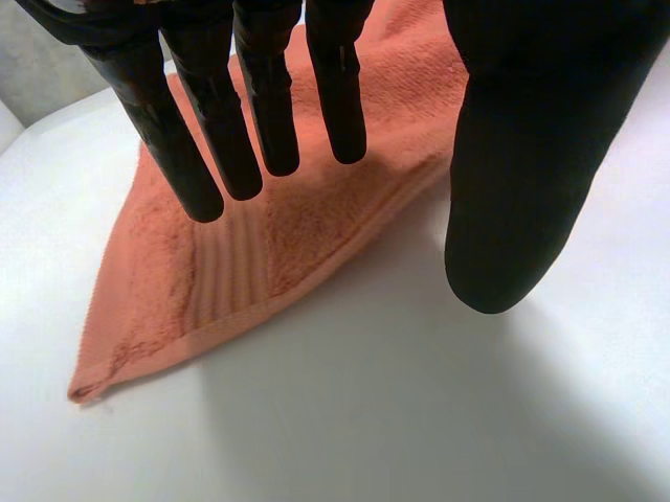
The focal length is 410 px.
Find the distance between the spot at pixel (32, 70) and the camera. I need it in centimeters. 58.5 cm.
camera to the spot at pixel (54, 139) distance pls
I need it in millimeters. 501 mm.
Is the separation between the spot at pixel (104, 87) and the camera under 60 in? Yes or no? Yes.
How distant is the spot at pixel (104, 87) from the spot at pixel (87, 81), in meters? 0.023 m.
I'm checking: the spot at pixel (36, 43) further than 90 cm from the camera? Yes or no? No.
